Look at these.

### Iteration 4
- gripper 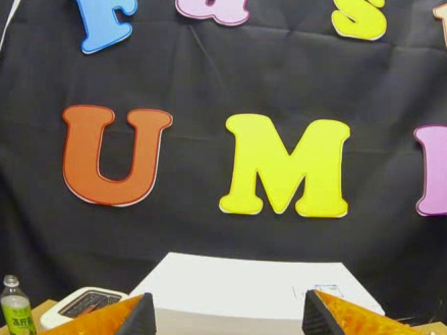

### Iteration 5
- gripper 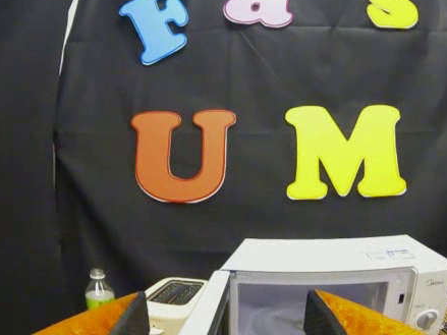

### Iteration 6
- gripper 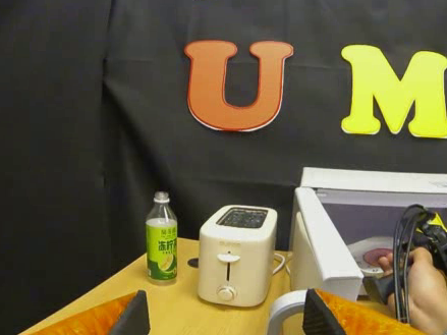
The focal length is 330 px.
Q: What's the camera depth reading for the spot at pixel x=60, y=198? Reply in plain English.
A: The spot at pixel x=60, y=198 sits about 844 mm away.
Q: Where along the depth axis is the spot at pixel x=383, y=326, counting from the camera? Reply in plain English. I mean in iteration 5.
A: Roughly 104 mm from the viewpoint.
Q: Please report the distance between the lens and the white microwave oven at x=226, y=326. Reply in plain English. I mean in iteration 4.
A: About 419 mm.
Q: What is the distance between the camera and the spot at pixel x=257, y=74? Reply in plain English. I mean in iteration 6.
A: 898 mm from the camera.
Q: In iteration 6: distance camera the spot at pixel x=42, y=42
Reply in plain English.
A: The depth is 731 mm.
